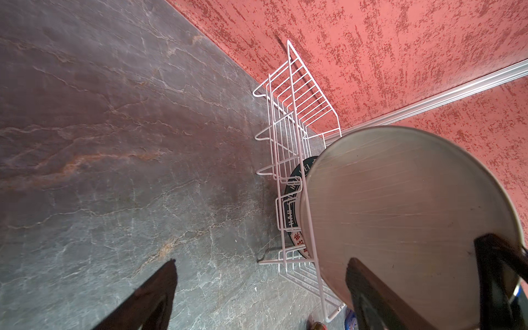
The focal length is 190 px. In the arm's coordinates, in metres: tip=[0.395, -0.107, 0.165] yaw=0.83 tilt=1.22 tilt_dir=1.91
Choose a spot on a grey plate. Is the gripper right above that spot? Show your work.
Grey plate: at (406, 198)
Going straight down, the gripper lands at: (135, 271)
Offset right in the picture ≈ 0.167 m
Offset up in the picture ≈ 0.065 m
Picture right, in the arm's axes = (cos(yaw), sin(yaw)) = (cos(0.83), sin(0.83)) = (0.675, 0.738)
Picture up, in the arm's axes = (-sin(yaw), cos(yaw)) = (-0.738, 0.675)
Move = offset right * picture right + offset up * picture up = 0.167 * (0.675, 0.738) + 0.065 * (-0.738, 0.675) = (0.065, 0.167) m
Goal = tip + move = (0.395, -0.107) + (0.065, 0.167) = (0.460, 0.060) m
Length of the move = sqrt(0.065^2 + 0.167^2) = 0.179 m
Lined up (within 0.02 m)? 0.179 >= 0.02, so no
